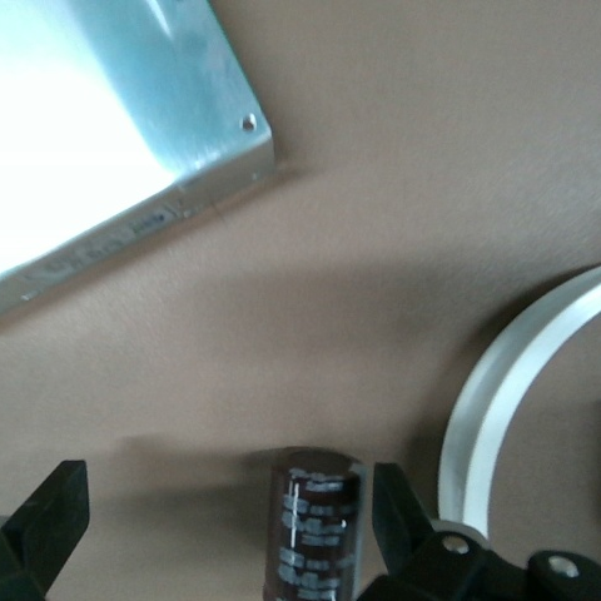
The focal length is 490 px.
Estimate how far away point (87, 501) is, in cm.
15.0
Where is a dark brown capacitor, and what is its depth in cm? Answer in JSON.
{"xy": [316, 482], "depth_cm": 13.7}
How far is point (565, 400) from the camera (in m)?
0.165
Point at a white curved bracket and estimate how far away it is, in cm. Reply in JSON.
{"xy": [511, 363], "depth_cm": 14.3}
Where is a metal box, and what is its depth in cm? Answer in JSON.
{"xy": [35, 134], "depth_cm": 13.1}
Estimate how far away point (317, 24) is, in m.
0.164
